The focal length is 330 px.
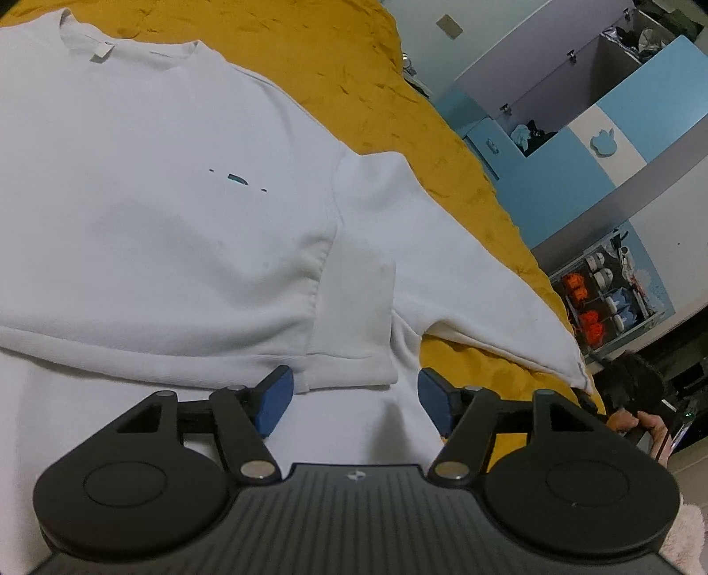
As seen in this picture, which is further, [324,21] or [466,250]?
[324,21]

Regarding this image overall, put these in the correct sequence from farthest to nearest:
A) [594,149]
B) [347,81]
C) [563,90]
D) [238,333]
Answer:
[563,90] → [594,149] → [347,81] → [238,333]

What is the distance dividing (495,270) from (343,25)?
1097 millimetres

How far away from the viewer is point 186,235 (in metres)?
0.154

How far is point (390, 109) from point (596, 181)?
118.8 cm

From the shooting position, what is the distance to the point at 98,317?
105mm

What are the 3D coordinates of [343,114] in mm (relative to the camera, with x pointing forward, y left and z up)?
(386, 15, 236)

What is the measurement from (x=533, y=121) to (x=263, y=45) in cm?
186.9

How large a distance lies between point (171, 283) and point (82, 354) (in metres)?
0.056

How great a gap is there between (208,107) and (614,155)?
1597mm

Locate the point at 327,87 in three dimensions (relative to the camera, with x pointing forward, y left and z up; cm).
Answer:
(41.5, 4.1, 30.6)

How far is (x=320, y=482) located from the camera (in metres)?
0.058

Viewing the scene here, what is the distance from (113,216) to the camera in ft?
0.425

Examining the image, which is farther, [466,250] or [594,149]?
[594,149]

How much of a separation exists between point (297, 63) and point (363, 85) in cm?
16.9

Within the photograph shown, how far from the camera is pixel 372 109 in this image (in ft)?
1.561

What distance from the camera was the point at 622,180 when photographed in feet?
3.387

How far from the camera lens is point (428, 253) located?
29.0 centimetres

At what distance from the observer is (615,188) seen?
3.506 ft

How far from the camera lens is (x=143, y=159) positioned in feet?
0.514

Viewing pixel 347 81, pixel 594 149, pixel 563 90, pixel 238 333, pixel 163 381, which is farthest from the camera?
pixel 563 90

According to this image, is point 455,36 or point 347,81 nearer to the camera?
point 347,81

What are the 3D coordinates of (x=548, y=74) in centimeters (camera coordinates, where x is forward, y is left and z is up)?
(128.8, -107.3, 122.6)
